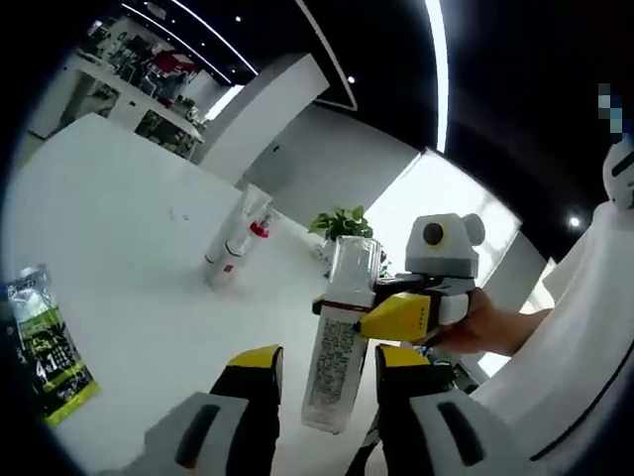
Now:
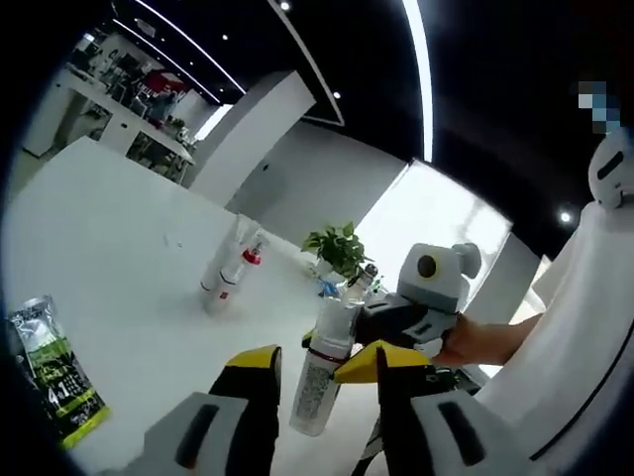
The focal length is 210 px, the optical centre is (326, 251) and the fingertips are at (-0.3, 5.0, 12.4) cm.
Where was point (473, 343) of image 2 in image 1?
[489, 323]
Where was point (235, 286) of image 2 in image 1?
[241, 258]
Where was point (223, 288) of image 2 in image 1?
[228, 260]
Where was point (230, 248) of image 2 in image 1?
[237, 221]
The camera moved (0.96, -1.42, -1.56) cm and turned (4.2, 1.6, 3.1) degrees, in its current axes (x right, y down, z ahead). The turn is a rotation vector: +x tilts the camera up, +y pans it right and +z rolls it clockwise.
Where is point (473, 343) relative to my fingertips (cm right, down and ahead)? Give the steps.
Same point in image 1: (489, 323)
Lens distortion: too large to triangulate
Estimated depth: about 21.2 cm
Right of the camera: about 19.8 cm
Down from the camera: about 12.4 cm
From the fingertips = (right, down, depth) - fingertips = (19.8, 12.4, 21.2) - (-0.3, 5.0, 12.4) = (20.1, 7.4, 8.8) cm
Between the fingers? no
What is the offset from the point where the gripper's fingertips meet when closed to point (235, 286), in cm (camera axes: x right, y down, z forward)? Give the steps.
Same point in image 1: (241, 258)
Lens distortion: small
Without the rotation = (241, 258) rotated by (-4.2, -1.6, -3.1) degrees = (234, 278)
Shift in y = 278 - 286 = -8 px, too small to triangulate
Estimated depth: about 33.8 cm
Right of the camera: about -15.9 cm
Down from the camera: about 6.0 cm
From the fingertips = (right, down, depth) - fingertips = (-15.9, 6.0, 33.8) - (-0.3, 5.0, 12.4) = (-15.6, 1.0, 21.4) cm
Between the fingers? no
